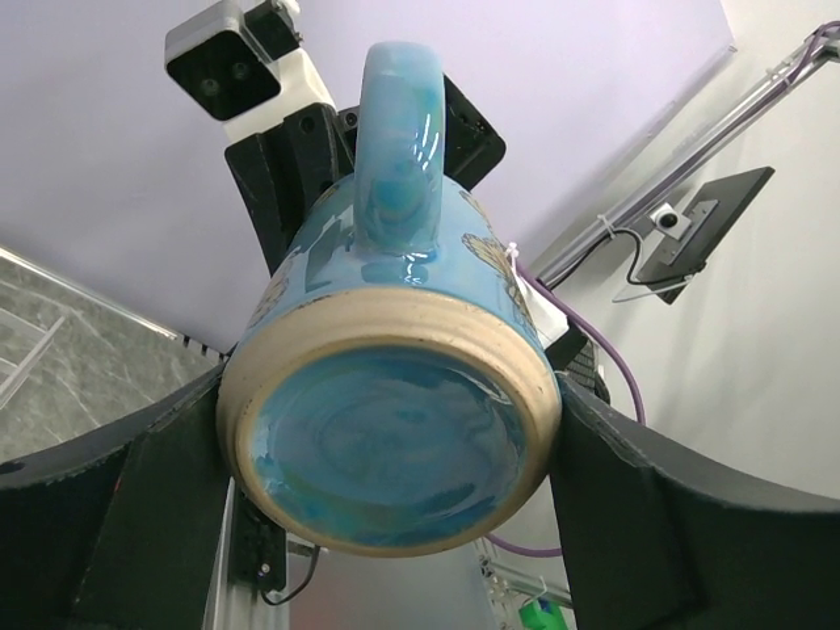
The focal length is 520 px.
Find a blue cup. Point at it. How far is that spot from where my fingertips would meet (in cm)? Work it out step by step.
Where the fingertips would meet: pixel (397, 379), depth ~ 14.9 cm
Blue cup: pixel (389, 397), depth ~ 11.3 cm
Forward = object depth - fingertip depth = 11.3 - 14.9 = -3.6 cm
Right of the fingertips ~ 0.0 cm
Down from the fingertips ~ 0.0 cm
Distance = sqrt(forward**2 + right**2 + down**2) = sqrt((-3.6)**2 + 0.0**2 + 0.0**2) = 3.6 cm
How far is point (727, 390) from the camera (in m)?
1.31
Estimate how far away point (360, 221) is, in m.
0.12
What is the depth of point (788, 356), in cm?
128.1
